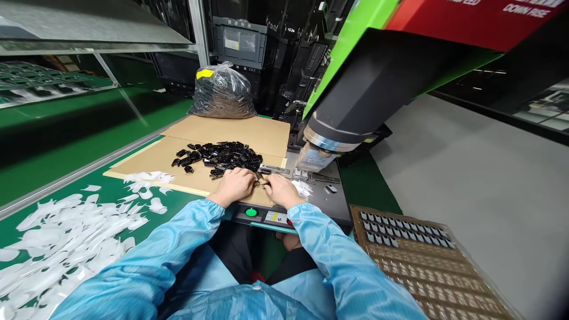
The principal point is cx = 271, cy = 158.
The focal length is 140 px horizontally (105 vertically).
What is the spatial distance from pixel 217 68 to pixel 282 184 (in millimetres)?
755

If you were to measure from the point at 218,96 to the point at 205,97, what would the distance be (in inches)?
3.12

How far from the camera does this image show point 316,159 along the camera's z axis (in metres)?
0.428

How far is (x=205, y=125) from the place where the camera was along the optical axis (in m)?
0.761

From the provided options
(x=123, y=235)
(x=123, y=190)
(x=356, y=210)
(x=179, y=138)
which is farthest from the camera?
(x=356, y=210)

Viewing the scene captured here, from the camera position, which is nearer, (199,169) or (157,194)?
(157,194)

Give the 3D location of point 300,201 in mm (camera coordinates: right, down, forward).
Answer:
(84, 168, 418)

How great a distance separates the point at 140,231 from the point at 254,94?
1.446 m

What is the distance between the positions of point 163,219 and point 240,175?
9.82 inches

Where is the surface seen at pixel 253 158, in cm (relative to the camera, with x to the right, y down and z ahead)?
(-7.1, -0.2, 58.0)

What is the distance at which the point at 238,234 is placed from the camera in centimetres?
49.7

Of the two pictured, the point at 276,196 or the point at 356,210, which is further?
the point at 356,210

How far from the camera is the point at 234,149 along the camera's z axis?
612mm

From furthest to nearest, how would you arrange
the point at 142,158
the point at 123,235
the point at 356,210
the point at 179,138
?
the point at 356,210
the point at 179,138
the point at 142,158
the point at 123,235

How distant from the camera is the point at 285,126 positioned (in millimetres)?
931

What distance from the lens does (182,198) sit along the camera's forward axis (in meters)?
0.427

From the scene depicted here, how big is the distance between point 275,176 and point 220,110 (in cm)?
59.7

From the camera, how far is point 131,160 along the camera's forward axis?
50.4 cm

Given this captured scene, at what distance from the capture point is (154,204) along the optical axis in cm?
40.0

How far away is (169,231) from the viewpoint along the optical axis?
28.0cm

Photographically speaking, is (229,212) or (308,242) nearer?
(308,242)

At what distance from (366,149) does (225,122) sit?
1.772 metres

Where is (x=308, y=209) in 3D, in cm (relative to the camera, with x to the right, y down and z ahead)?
(9.8, 17.8, 37.6)
